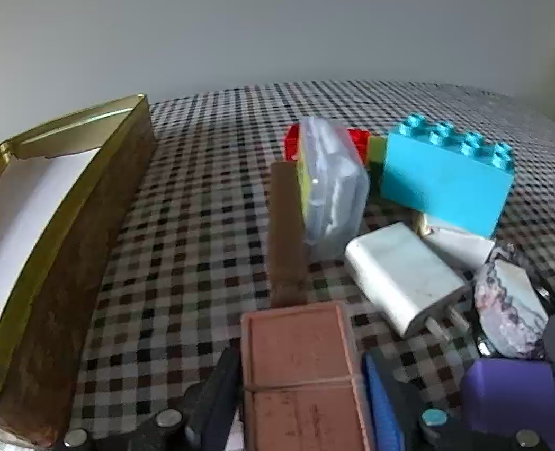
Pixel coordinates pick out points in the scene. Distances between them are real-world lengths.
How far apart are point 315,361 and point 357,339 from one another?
0.04m

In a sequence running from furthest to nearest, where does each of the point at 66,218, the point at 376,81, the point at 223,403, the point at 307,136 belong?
the point at 376,81 > the point at 307,136 > the point at 66,218 > the point at 223,403

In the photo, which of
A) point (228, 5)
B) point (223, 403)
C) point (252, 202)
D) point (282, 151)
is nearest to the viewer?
point (223, 403)

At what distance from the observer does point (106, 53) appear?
0.38 meters

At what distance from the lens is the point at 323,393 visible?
91 mm

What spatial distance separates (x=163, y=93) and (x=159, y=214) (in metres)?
0.32

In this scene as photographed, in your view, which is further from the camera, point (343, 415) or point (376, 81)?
point (376, 81)

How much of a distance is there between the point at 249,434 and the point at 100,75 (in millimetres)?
505

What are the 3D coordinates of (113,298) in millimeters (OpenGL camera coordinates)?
(-90, -36, -157)

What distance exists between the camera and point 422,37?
1.435 feet

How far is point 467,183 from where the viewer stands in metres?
0.14

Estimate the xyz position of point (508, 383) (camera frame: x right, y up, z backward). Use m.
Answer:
(0.089, -0.058, -0.090)

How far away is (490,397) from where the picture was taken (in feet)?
0.29

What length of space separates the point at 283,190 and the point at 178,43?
363mm

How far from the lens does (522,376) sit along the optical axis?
0.298ft

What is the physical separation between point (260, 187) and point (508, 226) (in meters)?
0.18

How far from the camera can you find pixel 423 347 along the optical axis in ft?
0.41

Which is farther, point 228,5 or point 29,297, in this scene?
point 228,5

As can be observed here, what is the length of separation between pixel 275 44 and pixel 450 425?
1.607 ft

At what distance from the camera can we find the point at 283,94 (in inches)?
16.03

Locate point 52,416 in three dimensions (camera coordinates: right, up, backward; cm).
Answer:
(-9.7, -7.4, -9.3)

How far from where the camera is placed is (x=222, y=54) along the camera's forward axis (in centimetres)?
42.6

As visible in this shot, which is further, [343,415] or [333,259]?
[333,259]
